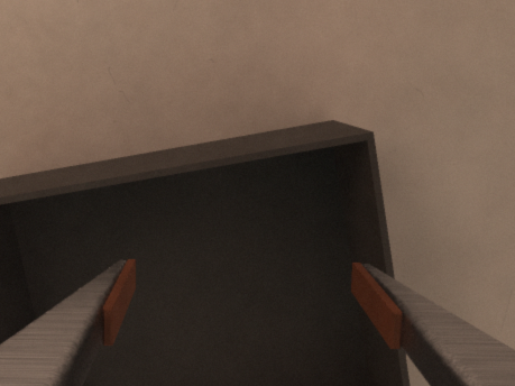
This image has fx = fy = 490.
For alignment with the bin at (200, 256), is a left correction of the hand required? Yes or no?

yes

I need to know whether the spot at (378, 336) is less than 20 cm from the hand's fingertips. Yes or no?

yes

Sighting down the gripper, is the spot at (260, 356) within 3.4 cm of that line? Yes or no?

no

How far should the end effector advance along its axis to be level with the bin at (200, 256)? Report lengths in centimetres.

approximately 9.1 cm

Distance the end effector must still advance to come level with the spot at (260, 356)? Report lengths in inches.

approximately 3.6 in

